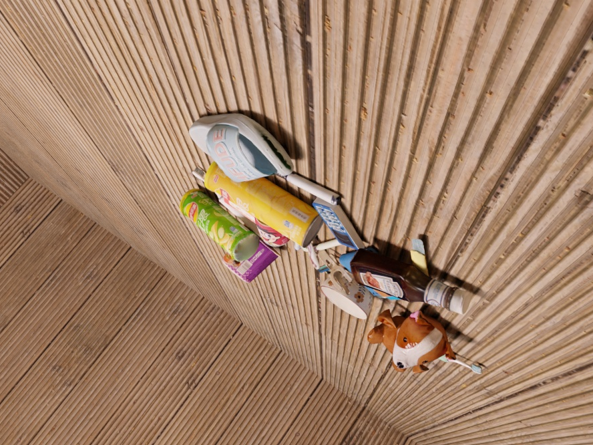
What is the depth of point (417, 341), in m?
1.13
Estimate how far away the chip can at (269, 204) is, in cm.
107.0
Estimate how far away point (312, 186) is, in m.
0.96
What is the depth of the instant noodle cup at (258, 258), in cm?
139.8
